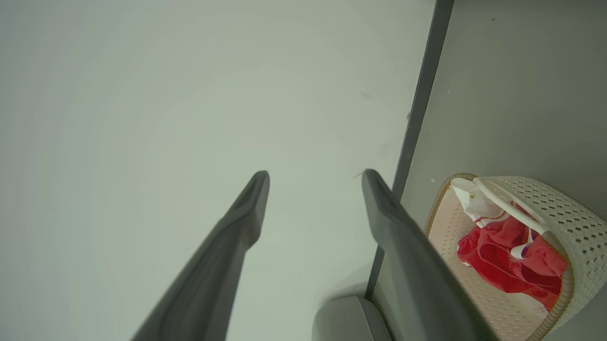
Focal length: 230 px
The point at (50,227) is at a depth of 56.5 centimetres.
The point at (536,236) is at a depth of 25.6 centimetres.
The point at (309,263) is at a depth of 93.6 centimetres.
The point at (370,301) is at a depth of 119.6 centimetres.
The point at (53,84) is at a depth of 42.1 centimetres.
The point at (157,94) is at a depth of 48.2 centimetres.
